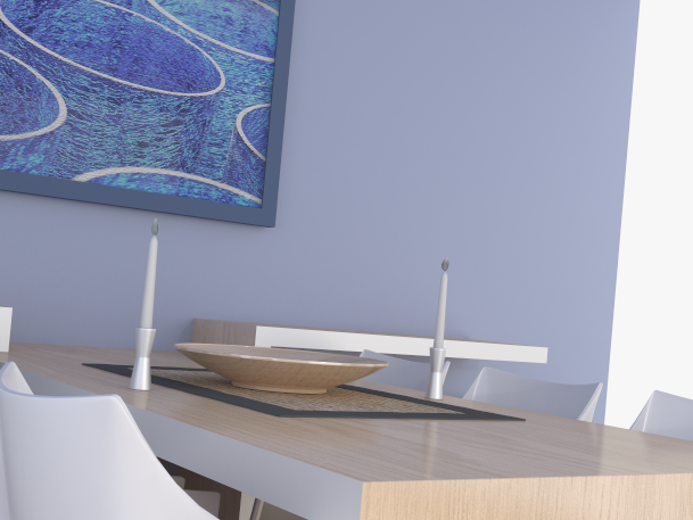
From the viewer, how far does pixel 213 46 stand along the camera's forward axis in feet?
11.6

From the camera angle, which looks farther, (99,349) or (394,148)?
(394,148)

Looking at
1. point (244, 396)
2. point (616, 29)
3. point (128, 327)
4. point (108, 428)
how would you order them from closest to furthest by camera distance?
point (108, 428) → point (244, 396) → point (128, 327) → point (616, 29)

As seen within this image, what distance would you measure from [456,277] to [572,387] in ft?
5.51

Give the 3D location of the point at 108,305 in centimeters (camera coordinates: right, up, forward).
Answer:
(-80, -15, 341)

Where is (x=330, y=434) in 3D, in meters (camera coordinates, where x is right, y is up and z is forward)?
(-0.02, -0.27, 1.57)

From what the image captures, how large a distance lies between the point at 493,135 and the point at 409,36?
59 centimetres

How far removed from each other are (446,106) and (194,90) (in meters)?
1.18

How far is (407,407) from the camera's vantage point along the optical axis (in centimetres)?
211

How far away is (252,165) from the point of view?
3.63 meters

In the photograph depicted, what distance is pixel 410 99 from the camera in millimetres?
4113

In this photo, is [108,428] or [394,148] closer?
[108,428]

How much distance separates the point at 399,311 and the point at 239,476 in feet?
8.97

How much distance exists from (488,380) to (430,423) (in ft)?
3.24

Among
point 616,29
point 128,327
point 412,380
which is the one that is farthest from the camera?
point 616,29

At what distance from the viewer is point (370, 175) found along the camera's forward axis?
401 cm

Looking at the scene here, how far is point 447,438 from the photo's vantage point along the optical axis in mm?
1641

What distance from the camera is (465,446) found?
1556mm

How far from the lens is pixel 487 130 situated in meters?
4.34

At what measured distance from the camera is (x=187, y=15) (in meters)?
3.49

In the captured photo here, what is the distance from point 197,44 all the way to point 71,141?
22.6 inches

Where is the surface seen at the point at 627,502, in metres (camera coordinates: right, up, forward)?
(0.39, -0.34, 1.40)
